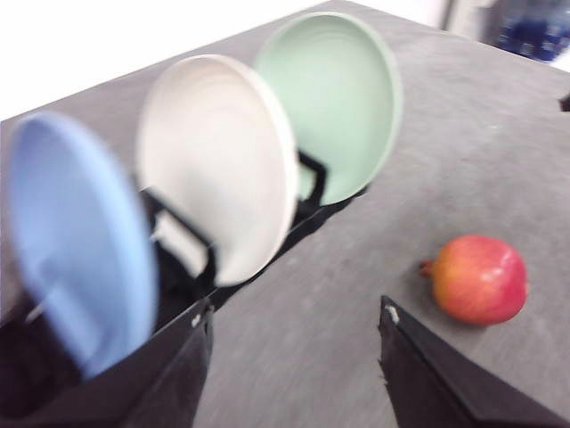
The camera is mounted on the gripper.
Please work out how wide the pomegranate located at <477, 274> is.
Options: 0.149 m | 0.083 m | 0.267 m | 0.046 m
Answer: 0.083 m
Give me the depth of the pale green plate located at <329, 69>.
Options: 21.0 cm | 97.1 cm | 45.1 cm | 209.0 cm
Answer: 45.1 cm
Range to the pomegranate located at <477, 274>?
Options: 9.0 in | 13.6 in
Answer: 13.6 in
